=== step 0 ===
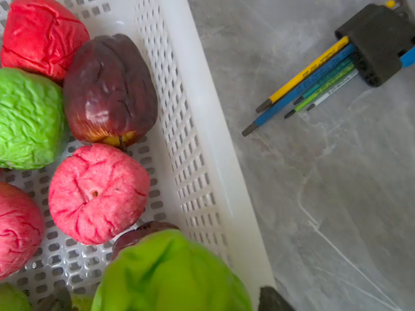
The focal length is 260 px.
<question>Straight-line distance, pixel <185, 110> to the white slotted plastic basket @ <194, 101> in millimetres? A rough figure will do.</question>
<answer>16 millimetres</answer>
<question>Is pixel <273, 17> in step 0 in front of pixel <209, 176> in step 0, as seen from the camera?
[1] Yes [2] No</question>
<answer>[2]</answer>
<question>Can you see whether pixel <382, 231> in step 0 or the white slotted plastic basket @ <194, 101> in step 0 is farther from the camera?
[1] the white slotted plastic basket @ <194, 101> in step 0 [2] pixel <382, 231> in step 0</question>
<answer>[2]</answer>
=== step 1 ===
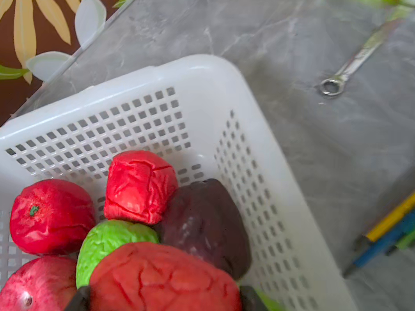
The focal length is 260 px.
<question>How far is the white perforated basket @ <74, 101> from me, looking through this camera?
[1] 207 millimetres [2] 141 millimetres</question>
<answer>[1]</answer>
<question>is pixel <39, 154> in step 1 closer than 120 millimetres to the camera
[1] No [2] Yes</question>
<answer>[1]</answer>
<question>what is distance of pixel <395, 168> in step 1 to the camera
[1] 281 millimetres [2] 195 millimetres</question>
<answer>[1]</answer>
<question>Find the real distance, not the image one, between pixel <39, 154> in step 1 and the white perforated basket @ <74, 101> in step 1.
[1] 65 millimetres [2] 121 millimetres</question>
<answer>[1]</answer>
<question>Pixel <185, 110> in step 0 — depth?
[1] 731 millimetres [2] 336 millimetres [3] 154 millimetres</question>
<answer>[3]</answer>
